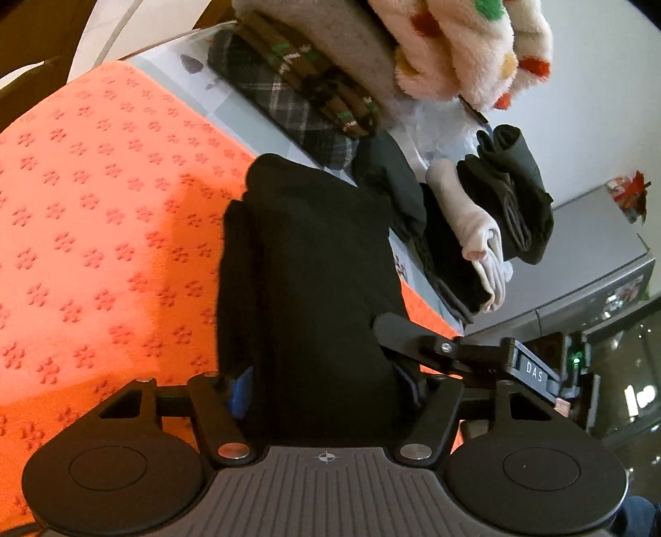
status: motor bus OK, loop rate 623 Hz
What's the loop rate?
623 Hz
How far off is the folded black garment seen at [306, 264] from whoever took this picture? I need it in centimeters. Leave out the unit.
15.1
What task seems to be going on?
Clothes seem to be getting folded and stacked on a table.
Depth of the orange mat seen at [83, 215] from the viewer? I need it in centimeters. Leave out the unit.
11.7
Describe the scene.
A gripper is over a table partly covered by an orange cloth with a paw-print pattern. Black folded fabric lies in front of it, with more folded clothes in dark, grey, plaid and pale colours behind. A grey appliance-like surface and a white wall are in the background.
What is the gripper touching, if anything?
It appears to be touching or holding the black folded fabric between its jaws.
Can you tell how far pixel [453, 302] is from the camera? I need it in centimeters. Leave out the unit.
64.0
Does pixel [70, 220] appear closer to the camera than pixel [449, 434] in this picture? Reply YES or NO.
NO
